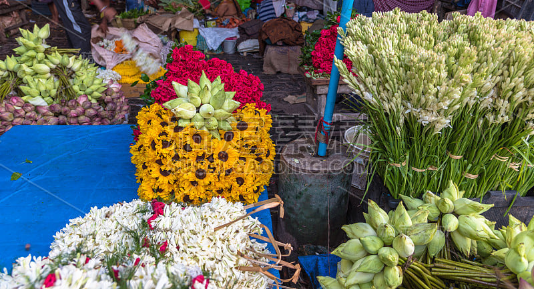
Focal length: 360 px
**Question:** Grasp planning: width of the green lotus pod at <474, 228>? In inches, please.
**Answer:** 1.9 inches

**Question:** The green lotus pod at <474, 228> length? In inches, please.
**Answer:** 3.8 inches

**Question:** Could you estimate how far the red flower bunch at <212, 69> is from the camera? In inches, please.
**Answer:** 49.2 inches

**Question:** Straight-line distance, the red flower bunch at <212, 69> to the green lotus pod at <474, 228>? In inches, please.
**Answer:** 35.8 inches

